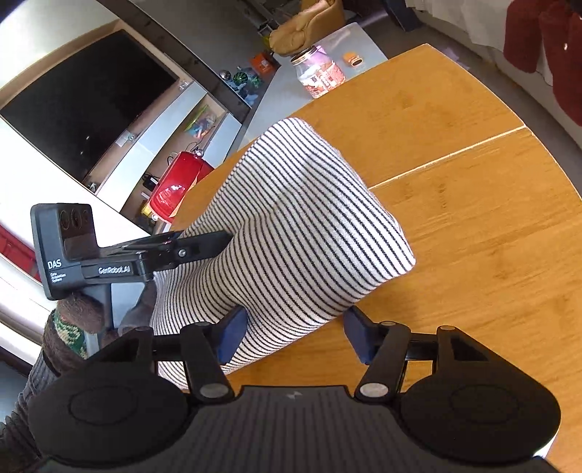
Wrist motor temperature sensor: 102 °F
Query: How far into the scene is the spot at (x=286, y=47), counting from the camera?
Result: 1911mm
Query: I wonder if the wooden table at pixel (x=473, y=218) is further away from the camera than the TV at pixel (x=84, y=109).
Result: no
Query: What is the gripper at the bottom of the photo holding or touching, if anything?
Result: It seems to be touching or holding a piece of fabric on the table.
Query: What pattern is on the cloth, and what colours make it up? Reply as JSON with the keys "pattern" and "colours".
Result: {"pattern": "stripes", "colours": ["black", "white"]}
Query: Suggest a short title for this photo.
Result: Robot grippers at a table
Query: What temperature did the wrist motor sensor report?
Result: 102 °F
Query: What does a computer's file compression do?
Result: It encodes data so that a file takes up less storage space.
